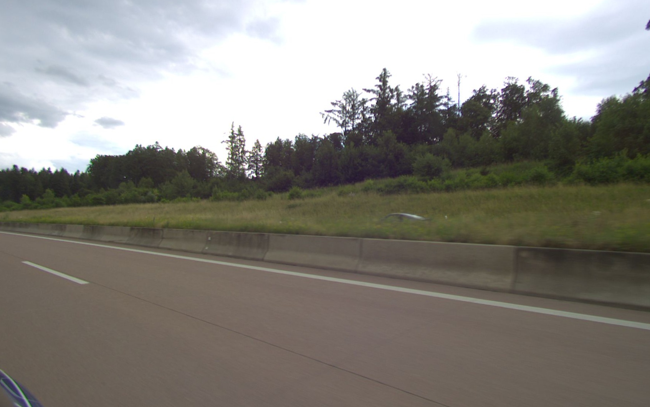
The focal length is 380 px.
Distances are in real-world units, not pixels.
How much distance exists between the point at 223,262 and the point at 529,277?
8297 millimetres

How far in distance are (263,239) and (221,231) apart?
266cm

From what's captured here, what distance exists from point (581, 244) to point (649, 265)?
0.94m

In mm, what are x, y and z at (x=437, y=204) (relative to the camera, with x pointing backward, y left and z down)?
(-37350, -11027, 63)

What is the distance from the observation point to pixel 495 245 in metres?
7.19

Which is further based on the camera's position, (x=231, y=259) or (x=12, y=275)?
(x=231, y=259)

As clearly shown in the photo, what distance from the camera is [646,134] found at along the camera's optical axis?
116ft

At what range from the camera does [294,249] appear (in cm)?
1077

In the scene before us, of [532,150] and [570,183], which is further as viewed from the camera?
[532,150]

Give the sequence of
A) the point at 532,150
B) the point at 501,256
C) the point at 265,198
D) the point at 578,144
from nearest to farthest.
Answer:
the point at 501,256
the point at 578,144
the point at 532,150
the point at 265,198

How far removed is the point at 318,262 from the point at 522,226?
484cm

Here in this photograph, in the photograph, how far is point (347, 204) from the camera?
1779 inches

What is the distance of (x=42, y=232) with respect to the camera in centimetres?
2945

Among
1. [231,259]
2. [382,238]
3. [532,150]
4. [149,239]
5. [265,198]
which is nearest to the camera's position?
[382,238]

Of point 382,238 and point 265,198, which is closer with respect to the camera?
point 382,238

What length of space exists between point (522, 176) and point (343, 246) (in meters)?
34.5

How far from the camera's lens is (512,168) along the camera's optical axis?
47.7m

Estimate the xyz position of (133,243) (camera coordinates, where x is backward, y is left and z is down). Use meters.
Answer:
(-17.95, 8.94, 1.82)

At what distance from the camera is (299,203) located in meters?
52.2

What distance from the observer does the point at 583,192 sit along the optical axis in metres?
30.6

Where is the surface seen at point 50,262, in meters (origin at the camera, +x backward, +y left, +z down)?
(-12.21, 8.71, 1.83)

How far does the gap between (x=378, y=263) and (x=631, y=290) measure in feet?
15.0

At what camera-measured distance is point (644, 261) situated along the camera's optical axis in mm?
5671
